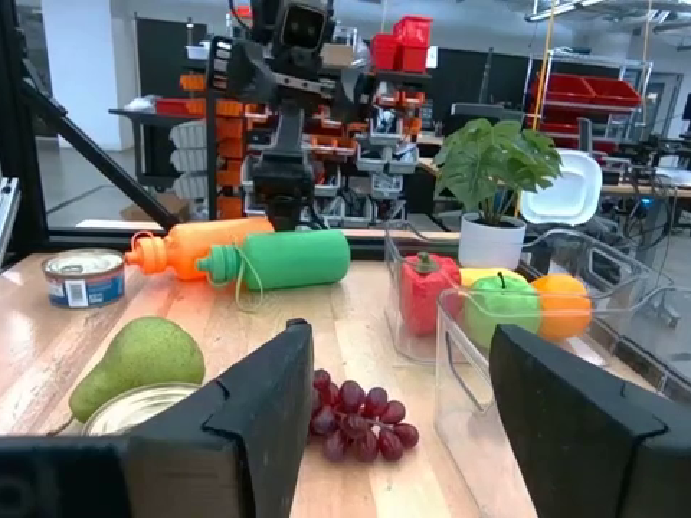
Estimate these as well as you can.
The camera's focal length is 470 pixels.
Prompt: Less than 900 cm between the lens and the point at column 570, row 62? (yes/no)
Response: Yes

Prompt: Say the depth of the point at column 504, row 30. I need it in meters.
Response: 4.476

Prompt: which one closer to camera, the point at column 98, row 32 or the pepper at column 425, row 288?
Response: pepper at column 425, row 288

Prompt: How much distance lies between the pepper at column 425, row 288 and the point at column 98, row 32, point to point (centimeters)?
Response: 515.1

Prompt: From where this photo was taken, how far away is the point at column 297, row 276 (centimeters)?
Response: 60.4

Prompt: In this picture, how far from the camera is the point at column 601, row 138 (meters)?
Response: 3.388

